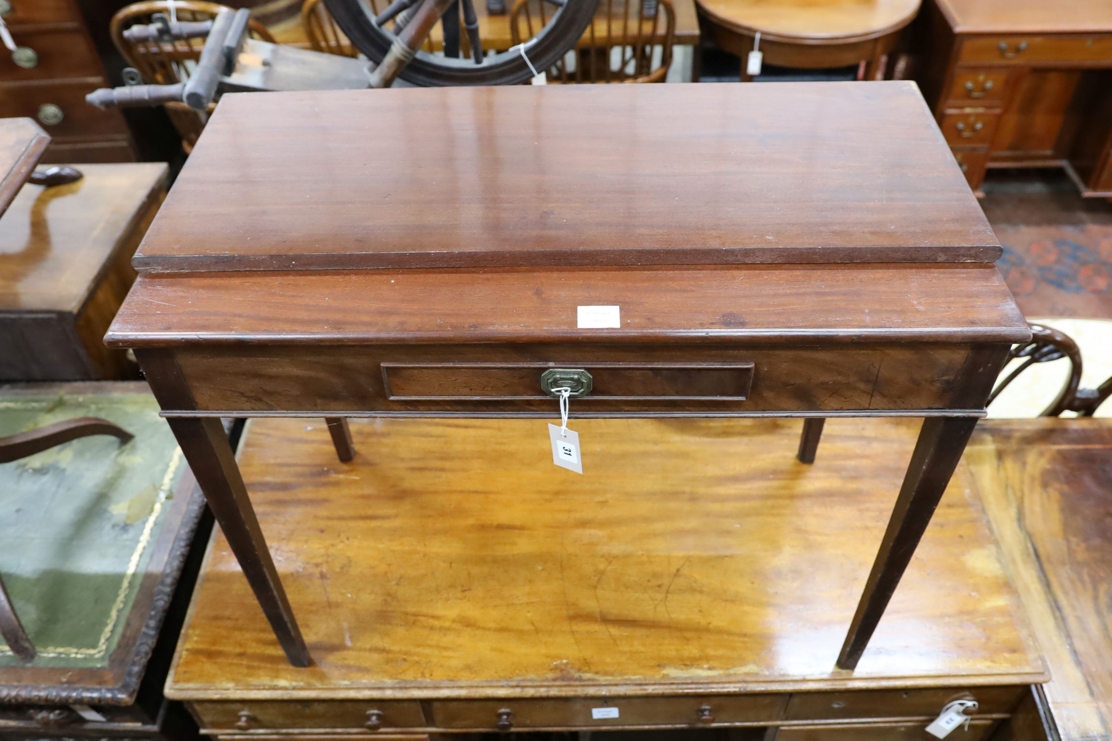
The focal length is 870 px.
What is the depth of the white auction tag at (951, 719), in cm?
145.5
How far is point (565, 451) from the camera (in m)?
1.039
